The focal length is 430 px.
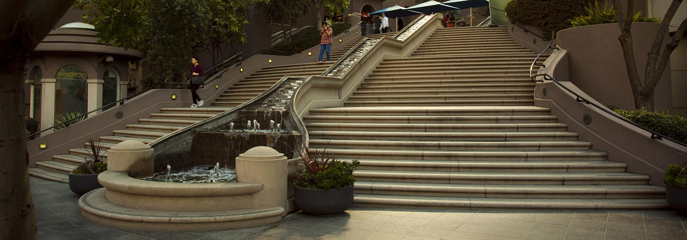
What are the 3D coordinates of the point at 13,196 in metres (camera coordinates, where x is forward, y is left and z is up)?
(3.71, 2.83, -0.66)

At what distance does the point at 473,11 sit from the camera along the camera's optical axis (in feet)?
132

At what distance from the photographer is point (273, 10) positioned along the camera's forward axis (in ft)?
78.8

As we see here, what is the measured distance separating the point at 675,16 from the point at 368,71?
33.6 ft

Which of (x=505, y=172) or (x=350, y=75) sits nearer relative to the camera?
(x=505, y=172)

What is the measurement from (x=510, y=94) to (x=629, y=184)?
5132mm

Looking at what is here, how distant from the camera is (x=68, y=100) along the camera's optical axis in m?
17.1

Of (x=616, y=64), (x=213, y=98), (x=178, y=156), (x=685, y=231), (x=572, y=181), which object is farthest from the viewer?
(x=213, y=98)

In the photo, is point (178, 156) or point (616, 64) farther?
point (616, 64)

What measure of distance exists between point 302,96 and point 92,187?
5.13 meters

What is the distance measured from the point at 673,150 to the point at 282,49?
19.0 m

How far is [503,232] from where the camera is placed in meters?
5.70

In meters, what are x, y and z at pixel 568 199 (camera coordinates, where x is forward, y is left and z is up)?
(7.12, -3.71, -1.32)

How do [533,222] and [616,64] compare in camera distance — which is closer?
[533,222]

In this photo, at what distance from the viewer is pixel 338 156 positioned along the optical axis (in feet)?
29.6

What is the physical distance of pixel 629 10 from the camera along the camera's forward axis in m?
9.62

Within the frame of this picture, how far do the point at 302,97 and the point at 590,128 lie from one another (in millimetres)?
6659

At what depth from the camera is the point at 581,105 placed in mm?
9242

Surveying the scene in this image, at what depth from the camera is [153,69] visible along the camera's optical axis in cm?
2795

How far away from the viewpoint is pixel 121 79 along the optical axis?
18172 millimetres

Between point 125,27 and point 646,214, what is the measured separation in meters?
9.38

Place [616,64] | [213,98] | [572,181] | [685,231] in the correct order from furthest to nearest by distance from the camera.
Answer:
1. [213,98]
2. [616,64]
3. [572,181]
4. [685,231]

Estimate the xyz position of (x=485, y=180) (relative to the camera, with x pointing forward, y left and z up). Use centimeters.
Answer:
(771, -253, -108)
